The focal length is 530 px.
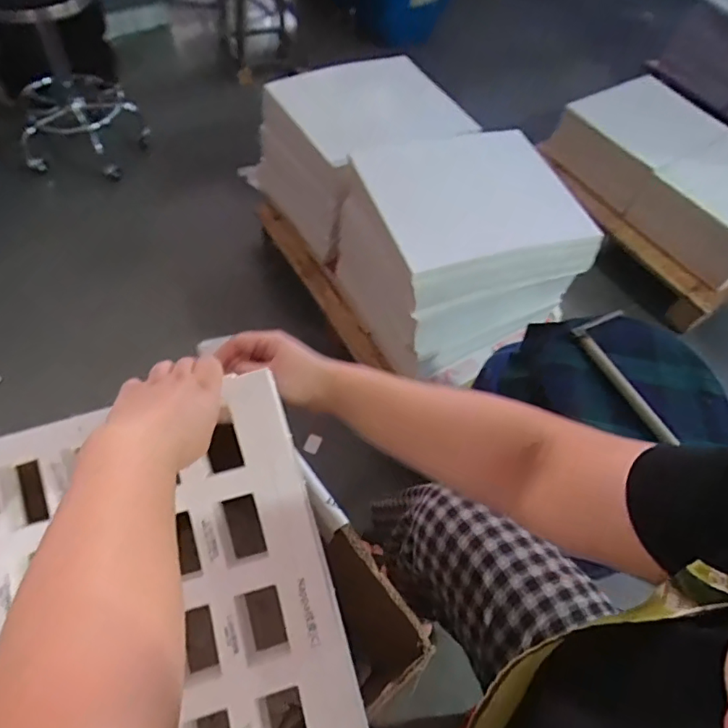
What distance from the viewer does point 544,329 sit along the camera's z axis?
32.93 inches

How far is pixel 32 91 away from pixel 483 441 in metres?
1.91

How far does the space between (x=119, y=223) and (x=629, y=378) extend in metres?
1.61

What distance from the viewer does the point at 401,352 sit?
45.51 inches

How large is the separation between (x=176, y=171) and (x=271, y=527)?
165.8 cm

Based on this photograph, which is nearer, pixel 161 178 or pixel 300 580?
pixel 300 580

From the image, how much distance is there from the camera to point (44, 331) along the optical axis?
1.71m

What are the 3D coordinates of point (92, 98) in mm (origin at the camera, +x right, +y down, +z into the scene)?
(-918, -896, 1781)

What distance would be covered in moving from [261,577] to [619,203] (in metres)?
1.84

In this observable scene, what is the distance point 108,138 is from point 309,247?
97.1 centimetres

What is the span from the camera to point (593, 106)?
1.65 metres

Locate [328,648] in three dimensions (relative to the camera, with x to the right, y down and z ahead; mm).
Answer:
(-31, 245, 455)

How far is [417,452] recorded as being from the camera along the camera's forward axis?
18.66 inches

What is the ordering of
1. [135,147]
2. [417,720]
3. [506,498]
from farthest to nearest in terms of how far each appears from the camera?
[135,147], [417,720], [506,498]

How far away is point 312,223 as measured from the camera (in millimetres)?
1349

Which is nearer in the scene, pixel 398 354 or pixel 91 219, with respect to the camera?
pixel 398 354

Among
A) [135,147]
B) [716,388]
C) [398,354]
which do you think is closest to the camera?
[716,388]

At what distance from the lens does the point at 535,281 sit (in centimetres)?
107.9

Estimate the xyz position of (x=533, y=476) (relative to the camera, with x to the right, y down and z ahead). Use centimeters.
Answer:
(13.3, 8.8, 41.3)

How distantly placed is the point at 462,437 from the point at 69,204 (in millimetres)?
1708

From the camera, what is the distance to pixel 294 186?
4.390 feet

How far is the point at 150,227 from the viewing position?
5.712 feet

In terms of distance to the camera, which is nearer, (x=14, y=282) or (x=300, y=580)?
(x=300, y=580)
